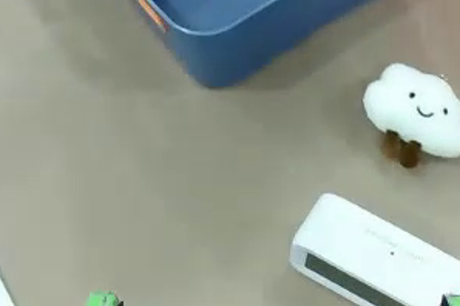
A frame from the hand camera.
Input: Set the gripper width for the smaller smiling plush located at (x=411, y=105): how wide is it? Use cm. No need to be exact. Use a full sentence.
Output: The smaller smiling plush located at (x=411, y=105) is approximately 7 centimetres in width.
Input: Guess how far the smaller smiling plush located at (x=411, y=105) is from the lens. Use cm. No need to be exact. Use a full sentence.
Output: The depth of the smaller smiling plush located at (x=411, y=105) is 47 centimetres.
